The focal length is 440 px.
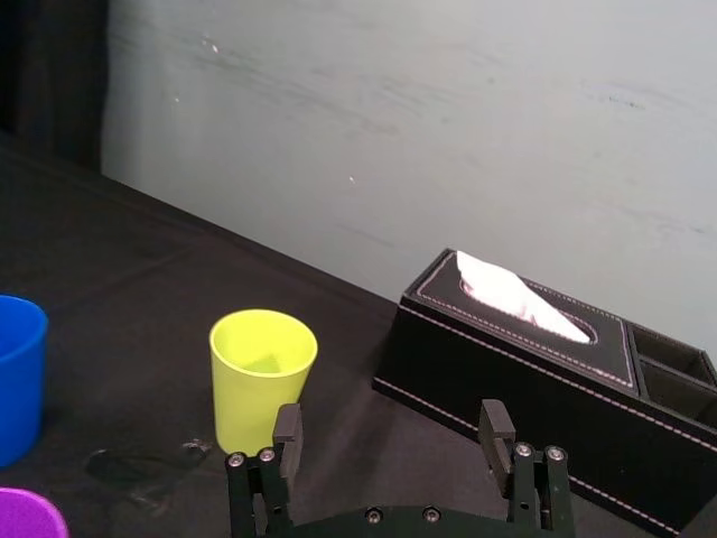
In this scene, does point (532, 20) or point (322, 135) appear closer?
point (532, 20)

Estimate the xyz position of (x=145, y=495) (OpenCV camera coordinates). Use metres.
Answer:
(-0.124, 0.125, 0.248)

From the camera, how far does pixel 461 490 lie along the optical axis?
0.304 m

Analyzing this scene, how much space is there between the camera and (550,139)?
2.009 ft

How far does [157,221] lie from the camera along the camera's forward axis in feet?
1.788

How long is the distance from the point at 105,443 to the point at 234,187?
0.667 m

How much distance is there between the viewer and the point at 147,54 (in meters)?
0.852

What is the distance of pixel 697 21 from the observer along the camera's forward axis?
0.511 metres

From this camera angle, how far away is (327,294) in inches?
19.32

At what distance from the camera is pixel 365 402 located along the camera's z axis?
1.171ft

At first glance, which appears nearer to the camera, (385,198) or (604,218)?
(604,218)

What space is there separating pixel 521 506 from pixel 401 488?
0.173 metres

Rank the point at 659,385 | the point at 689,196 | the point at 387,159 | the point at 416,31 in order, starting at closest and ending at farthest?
1. the point at 659,385
2. the point at 689,196
3. the point at 416,31
4. the point at 387,159

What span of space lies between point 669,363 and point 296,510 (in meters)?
0.333

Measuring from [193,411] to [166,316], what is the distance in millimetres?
116

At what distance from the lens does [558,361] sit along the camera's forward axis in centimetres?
30.0

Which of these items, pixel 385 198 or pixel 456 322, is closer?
pixel 456 322

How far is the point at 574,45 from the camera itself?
566 millimetres

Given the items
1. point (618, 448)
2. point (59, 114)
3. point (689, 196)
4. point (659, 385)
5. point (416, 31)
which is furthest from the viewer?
point (59, 114)

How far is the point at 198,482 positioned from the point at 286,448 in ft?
0.474

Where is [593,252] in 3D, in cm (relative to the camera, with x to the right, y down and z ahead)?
(33.5, -3.4, 63.8)

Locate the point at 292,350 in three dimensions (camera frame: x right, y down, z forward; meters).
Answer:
(-0.046, 0.049, 0.292)

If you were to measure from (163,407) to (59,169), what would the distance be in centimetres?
47.8
